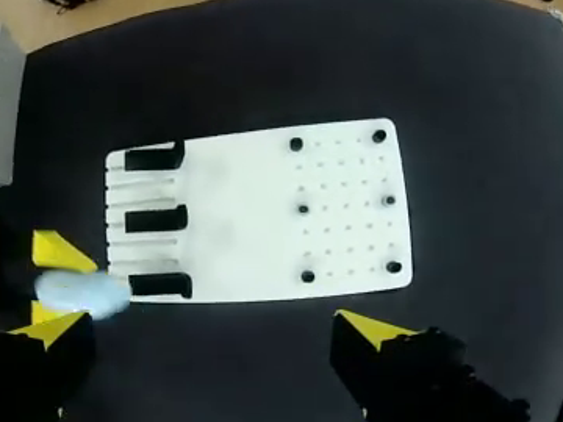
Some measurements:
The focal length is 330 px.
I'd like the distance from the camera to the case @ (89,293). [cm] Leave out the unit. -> 15.2
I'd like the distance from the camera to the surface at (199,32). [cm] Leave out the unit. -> 32.9
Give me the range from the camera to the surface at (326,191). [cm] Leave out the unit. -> 30.1
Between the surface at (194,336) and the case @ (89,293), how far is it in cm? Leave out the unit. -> 16.7
